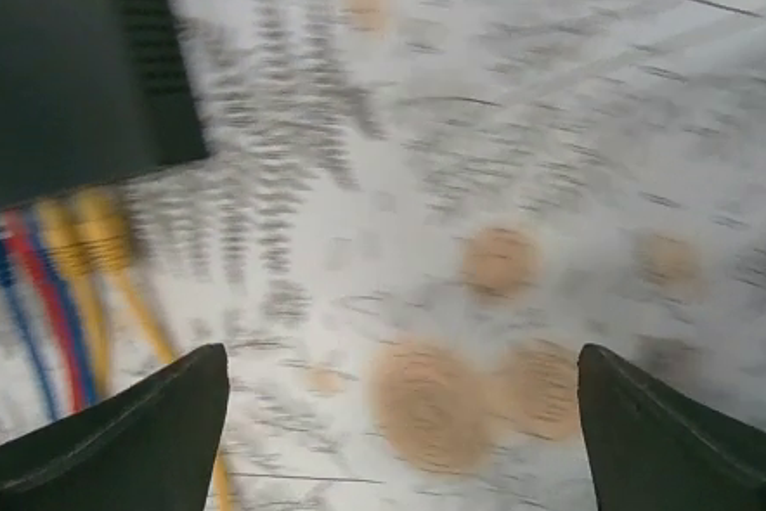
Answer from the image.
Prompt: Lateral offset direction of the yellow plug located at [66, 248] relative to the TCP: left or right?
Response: left

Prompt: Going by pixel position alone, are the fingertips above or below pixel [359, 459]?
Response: above

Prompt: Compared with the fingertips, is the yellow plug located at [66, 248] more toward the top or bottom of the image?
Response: top

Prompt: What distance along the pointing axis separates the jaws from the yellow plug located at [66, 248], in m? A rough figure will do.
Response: 0.10m

